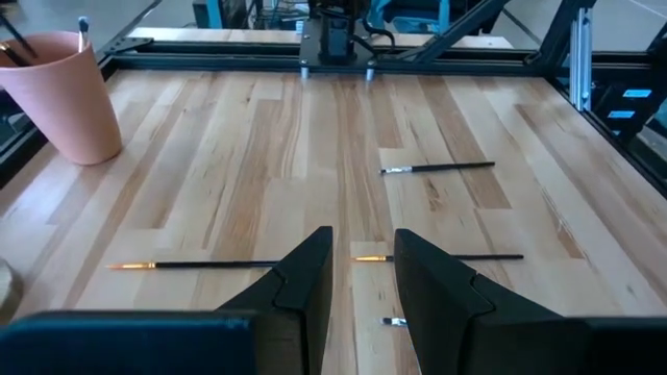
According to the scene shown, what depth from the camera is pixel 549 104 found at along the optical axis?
524 millimetres

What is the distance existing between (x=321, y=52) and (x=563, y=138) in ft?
1.266

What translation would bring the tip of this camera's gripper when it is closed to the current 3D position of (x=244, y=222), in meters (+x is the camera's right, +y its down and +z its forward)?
(-0.100, 0.013, 0.224)

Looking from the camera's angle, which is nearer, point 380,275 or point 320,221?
point 380,275

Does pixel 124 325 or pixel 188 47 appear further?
pixel 188 47

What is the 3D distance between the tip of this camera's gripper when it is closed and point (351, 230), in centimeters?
22.2

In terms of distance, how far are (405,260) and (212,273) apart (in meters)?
0.242

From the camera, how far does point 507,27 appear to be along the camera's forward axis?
3291mm

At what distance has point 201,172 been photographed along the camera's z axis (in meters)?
0.383

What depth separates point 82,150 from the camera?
0.367 m

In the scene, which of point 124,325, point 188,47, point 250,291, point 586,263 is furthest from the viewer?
point 188,47

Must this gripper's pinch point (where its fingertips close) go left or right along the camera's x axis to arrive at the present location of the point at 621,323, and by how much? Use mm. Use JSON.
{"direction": "right", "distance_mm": 20}

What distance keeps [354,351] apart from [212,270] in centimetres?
13.9

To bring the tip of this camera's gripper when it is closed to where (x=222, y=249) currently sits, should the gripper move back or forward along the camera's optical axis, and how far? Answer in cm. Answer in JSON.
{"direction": "forward", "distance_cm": 20.0}

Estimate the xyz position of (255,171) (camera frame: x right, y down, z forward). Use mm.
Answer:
(-91, -21, 388)

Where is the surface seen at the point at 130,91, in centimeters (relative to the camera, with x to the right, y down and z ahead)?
(-31.0, -15.0, 50.6)

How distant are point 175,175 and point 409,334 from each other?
11.58 inches

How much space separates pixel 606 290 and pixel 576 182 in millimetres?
146

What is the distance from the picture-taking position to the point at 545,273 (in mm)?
303

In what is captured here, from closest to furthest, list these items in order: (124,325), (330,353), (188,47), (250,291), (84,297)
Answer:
1. (124,325)
2. (250,291)
3. (330,353)
4. (84,297)
5. (188,47)

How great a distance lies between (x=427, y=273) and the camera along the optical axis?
0.076 m

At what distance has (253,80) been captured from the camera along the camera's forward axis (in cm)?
54.3

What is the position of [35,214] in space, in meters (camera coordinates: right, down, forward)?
(-0.296, 0.024, 0.329)

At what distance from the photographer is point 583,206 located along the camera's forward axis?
1.201 ft

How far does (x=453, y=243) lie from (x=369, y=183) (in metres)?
0.111

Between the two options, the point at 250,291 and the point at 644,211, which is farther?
the point at 644,211

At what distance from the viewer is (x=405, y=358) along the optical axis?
0.809 ft
